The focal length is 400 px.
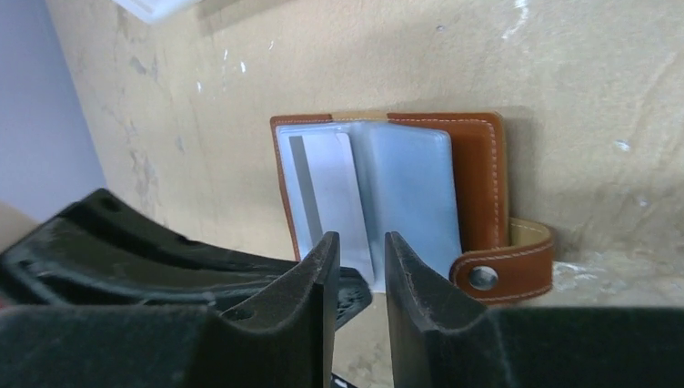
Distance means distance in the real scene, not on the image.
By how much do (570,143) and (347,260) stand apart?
0.13 metres

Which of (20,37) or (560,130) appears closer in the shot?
(560,130)

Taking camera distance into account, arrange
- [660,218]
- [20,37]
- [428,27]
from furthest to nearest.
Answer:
[20,37] > [428,27] > [660,218]

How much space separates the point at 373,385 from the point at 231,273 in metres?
0.16

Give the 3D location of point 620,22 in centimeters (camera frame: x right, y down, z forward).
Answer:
(8.3, -5.1, 11.2)

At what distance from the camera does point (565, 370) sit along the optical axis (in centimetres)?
3.0

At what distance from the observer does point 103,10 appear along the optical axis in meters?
0.42

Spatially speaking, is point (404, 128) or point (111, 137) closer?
point (404, 128)

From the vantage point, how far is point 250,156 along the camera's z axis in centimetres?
29.4

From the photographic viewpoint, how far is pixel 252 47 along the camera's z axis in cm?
25.2

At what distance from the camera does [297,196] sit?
0.24 metres

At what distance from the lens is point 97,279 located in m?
0.13

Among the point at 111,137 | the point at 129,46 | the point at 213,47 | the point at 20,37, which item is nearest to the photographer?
the point at 213,47

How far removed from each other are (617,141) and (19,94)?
0.74 m

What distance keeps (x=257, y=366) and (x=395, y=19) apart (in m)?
0.16

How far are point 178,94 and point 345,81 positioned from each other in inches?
8.18

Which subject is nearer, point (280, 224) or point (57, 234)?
point (57, 234)

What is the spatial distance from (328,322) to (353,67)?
128 mm

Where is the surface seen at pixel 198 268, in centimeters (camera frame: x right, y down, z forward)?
(-5.8, 3.0, 16.4)

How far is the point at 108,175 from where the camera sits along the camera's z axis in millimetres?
627

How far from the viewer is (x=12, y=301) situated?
12.2 centimetres

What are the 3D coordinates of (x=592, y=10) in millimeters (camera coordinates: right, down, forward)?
(77, -57, 117)

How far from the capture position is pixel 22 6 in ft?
1.94
